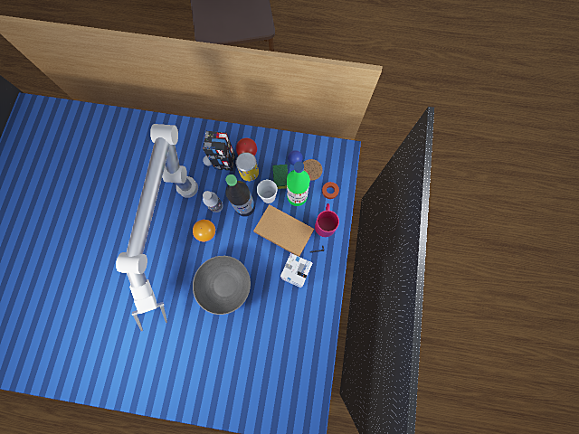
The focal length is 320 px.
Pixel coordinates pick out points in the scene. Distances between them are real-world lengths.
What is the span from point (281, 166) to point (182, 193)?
1.273 feet

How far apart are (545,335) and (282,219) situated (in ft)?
5.652

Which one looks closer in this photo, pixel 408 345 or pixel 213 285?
pixel 408 345

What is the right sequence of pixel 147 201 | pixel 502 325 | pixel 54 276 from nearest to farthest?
1. pixel 147 201
2. pixel 54 276
3. pixel 502 325

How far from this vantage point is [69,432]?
5.619ft

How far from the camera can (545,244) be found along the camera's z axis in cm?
193.9

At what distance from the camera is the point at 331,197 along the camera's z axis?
4.006ft

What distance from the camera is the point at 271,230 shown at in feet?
3.869

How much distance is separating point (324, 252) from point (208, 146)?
55.7cm

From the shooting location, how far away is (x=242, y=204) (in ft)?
3.534

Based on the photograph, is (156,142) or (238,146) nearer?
(156,142)

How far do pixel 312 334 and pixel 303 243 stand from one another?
0.318 metres

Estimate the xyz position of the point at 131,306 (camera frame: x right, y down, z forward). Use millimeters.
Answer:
(-561, 320, 1148)

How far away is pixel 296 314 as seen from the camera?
3.737 feet

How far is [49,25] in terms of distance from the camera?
3.872 feet

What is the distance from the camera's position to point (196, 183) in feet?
4.098

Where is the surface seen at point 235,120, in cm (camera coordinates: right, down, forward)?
(-27.1, -48.6, 162.8)
